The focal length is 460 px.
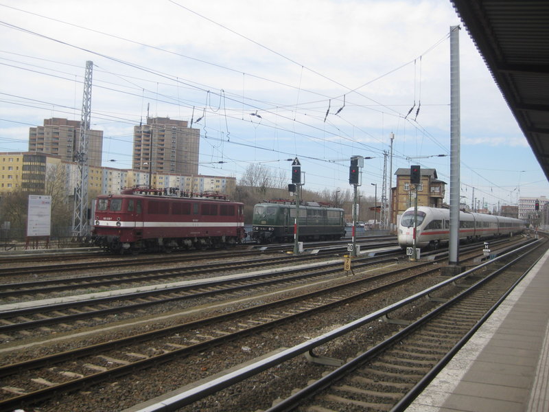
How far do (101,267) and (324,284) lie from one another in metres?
8.99

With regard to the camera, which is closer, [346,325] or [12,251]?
[346,325]

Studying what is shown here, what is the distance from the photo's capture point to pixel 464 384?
5605 mm

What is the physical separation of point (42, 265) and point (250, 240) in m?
21.5

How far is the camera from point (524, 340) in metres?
7.86

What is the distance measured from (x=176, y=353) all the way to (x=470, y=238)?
3950 cm

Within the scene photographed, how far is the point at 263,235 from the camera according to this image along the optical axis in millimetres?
34562

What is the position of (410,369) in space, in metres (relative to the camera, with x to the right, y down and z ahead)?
(2.08, 2.49, 6.96)

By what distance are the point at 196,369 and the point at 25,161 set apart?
72.7 meters

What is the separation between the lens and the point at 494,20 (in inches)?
302

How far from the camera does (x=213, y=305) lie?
466 inches

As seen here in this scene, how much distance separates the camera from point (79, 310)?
34.9 ft

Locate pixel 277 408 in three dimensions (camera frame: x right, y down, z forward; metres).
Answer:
(0.03, 2.25, 5.07)

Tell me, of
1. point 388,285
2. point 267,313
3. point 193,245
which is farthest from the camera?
point 193,245

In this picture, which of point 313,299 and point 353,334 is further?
point 313,299

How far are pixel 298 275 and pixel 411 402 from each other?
12.5 m

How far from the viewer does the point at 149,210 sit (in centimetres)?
2359

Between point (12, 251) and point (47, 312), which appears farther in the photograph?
point (12, 251)

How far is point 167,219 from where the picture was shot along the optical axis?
24.6 metres

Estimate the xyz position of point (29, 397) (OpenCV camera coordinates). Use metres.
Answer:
(-2.85, 2.23, 5.30)

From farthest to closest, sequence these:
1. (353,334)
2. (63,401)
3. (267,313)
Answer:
(267,313) → (353,334) → (63,401)

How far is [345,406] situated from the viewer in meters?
5.51

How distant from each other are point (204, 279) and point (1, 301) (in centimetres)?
629
